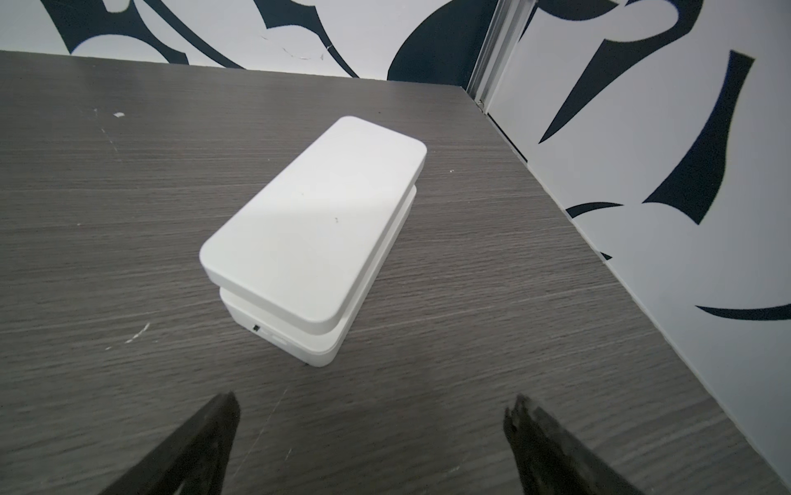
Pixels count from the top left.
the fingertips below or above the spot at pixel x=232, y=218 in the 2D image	below
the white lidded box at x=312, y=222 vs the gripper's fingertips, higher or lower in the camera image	higher
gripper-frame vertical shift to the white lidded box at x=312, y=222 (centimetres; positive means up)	3.7
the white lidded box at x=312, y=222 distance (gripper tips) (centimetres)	8.6
